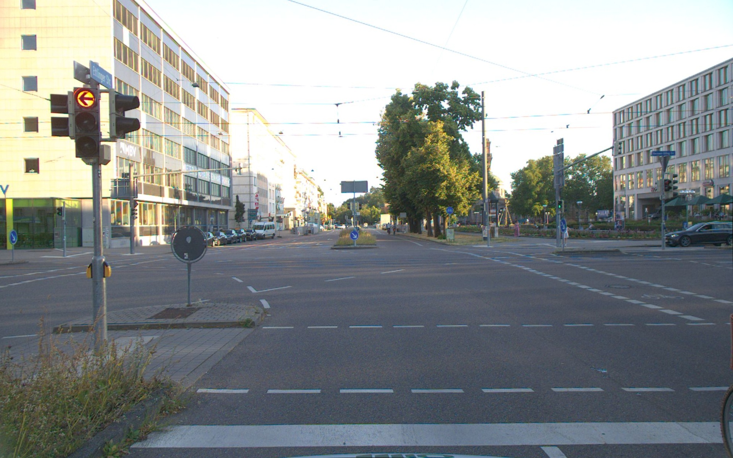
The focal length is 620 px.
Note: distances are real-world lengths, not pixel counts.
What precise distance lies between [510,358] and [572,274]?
11501 millimetres

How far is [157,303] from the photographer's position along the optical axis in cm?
1325

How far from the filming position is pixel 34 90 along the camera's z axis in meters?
52.9

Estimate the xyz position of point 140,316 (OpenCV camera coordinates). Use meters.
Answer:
(-3.94, 1.48, 10.48)

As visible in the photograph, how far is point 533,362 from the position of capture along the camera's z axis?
7.23 metres

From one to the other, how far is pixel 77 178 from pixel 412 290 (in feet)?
151

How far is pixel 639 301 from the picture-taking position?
12766mm

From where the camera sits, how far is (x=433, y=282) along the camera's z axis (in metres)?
16.8

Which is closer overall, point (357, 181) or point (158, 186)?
point (357, 181)

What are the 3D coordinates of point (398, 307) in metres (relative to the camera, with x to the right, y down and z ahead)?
(0.51, 1.53, 12.01)

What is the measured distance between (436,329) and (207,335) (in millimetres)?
3432

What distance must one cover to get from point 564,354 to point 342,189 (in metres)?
39.1

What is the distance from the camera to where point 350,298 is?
13.5 metres

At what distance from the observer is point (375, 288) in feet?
50.4

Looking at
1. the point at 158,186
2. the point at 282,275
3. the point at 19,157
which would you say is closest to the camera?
the point at 282,275

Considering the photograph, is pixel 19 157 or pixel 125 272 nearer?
pixel 125 272

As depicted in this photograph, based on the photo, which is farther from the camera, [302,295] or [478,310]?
[302,295]

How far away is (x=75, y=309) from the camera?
41.7 feet

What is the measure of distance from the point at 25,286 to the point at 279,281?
7521mm

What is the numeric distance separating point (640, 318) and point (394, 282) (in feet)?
24.0

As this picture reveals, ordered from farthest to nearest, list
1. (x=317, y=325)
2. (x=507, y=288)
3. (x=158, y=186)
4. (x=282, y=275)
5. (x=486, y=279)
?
(x=158, y=186), (x=282, y=275), (x=486, y=279), (x=507, y=288), (x=317, y=325)

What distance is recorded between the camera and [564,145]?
43.2 metres

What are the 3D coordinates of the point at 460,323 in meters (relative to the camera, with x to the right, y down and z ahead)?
(1.43, 1.52, 9.99)
